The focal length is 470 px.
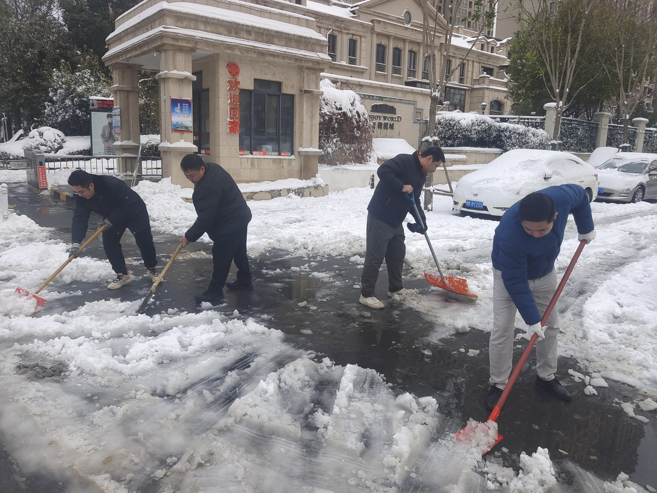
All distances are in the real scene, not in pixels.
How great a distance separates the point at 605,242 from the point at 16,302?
927cm

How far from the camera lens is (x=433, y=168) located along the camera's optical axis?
16.9 ft

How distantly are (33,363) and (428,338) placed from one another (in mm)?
3458

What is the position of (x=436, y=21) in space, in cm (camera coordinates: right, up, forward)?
(276, 577, 1202)

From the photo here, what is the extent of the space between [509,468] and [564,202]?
1.87 m

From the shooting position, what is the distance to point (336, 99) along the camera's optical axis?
1717cm

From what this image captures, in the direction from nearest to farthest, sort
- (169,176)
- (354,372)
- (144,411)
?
(144,411) < (354,372) < (169,176)

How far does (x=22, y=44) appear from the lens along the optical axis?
2638 cm

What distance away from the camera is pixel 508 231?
3.18m

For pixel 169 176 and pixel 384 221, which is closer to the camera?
pixel 384 221

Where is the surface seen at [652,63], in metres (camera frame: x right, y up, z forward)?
(15.92, 8.99, 22.97)

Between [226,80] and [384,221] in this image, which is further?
[226,80]

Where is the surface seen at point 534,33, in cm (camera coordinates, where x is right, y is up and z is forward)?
(842, 873, 1917)

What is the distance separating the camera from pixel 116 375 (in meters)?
3.64

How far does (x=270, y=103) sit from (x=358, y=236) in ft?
23.6

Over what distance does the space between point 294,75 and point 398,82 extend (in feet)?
80.1

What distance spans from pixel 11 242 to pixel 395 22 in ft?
111

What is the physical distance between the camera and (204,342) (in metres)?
4.17

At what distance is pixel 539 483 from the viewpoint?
2.63 m

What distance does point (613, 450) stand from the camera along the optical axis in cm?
296

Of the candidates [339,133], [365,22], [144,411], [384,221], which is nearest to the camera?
[144,411]

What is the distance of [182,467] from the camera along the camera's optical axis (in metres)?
2.66

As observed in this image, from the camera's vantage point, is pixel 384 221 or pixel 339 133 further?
pixel 339 133
